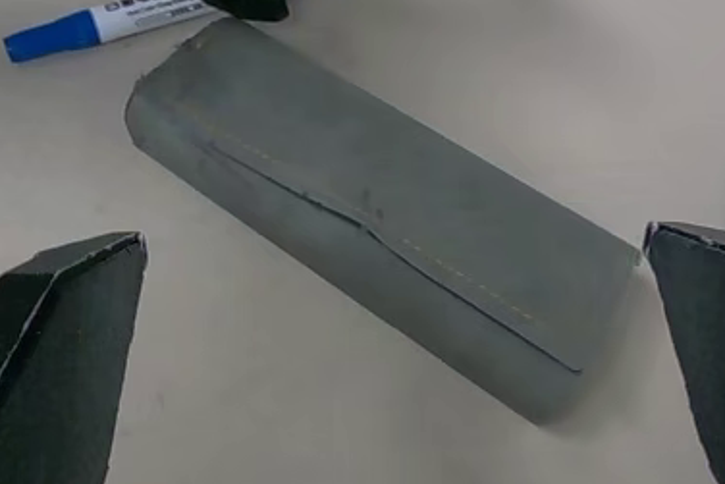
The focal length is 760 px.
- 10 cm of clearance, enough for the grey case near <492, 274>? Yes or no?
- Yes.
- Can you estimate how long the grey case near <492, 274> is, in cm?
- About 15.8 cm.
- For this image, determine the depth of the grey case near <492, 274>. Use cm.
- About 21.1 cm.
